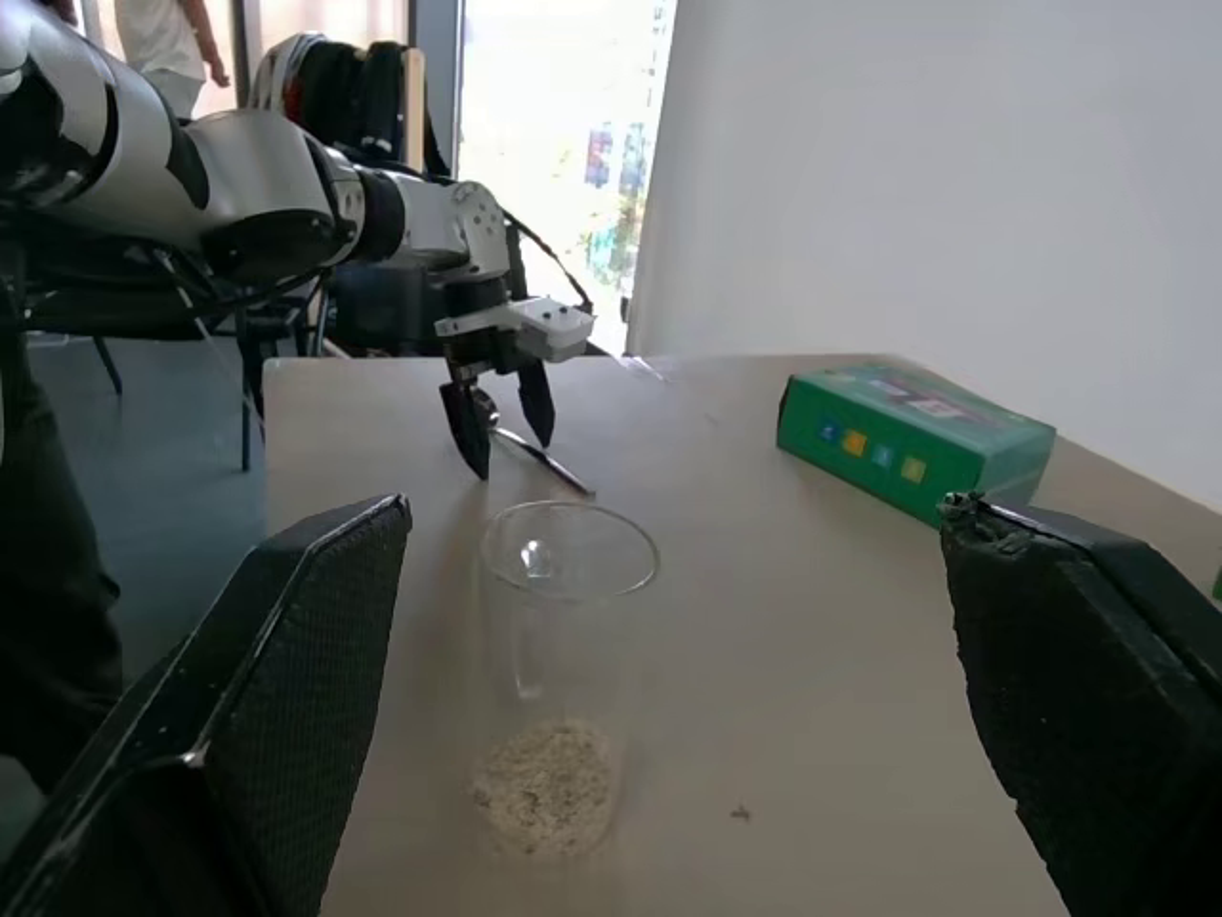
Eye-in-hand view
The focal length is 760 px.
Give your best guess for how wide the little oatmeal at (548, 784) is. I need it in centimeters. 6.2 cm.
